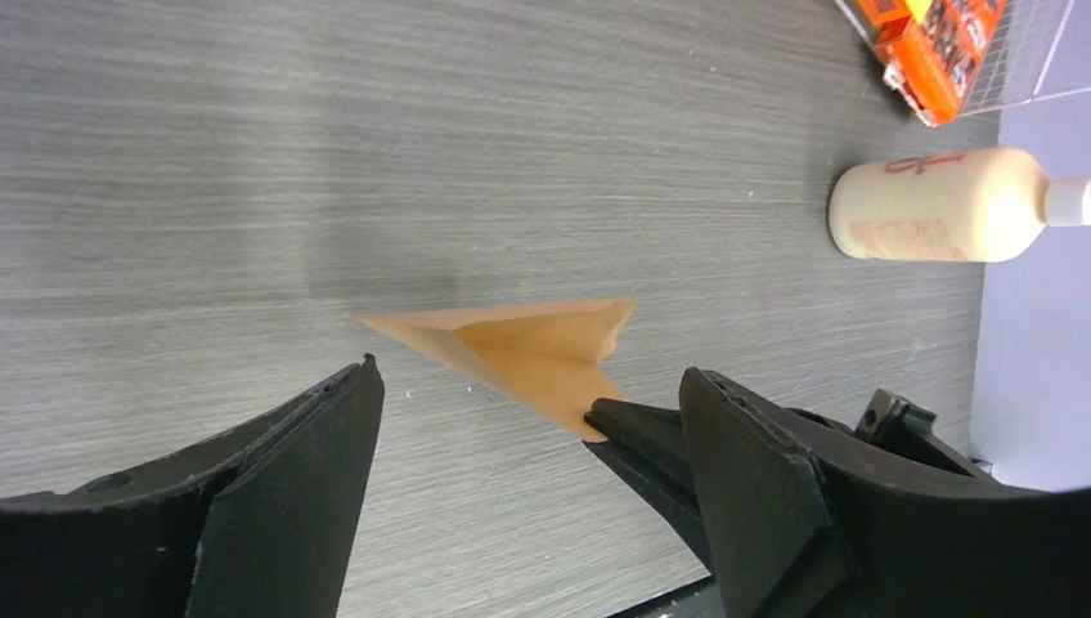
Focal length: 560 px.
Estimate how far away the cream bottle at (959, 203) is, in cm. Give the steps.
Real size ≈ 7.4 cm
Edges: (959, 152), (959, 260)
Size in pixels = 260 - 152 = 108 px
Distance from the camera = focal length · real size / size in pixels = 560 · 7.4 / 108 = 38.4 cm
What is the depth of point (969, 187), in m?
0.362
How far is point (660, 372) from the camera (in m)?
0.380
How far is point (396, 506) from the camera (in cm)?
29.8
